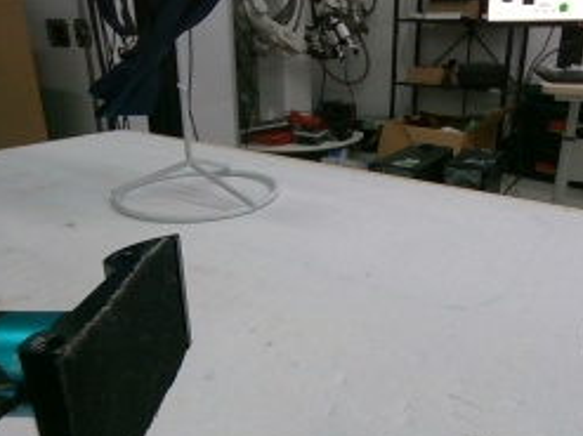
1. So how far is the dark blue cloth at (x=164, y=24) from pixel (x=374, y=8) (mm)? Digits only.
3295
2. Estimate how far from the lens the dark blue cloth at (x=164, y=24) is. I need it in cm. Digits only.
33.4
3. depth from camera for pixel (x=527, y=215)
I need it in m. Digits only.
0.380
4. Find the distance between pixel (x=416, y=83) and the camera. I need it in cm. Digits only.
306.7
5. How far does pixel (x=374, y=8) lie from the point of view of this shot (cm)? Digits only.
332.8
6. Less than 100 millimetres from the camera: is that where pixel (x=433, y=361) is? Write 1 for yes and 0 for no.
0
